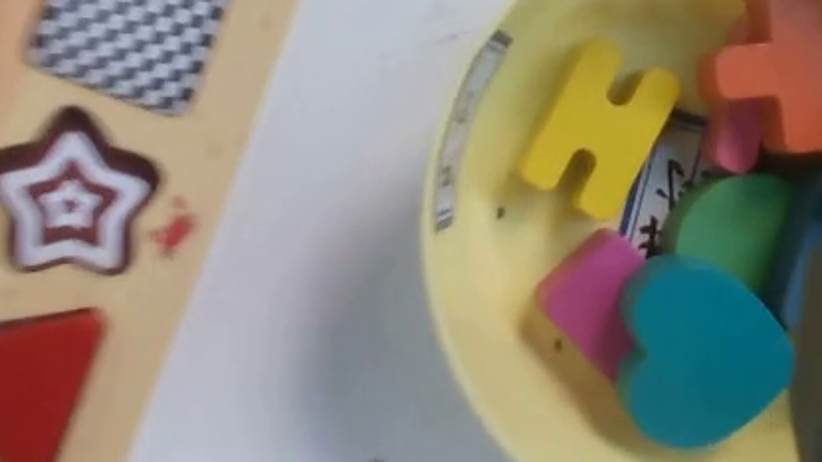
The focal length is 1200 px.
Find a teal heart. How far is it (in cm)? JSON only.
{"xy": [710, 361], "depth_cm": 23.2}
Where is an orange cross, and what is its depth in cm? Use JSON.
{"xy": [789, 66], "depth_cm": 23.4}
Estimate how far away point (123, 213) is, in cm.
24.6
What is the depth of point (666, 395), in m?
0.233
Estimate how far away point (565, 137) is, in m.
0.237
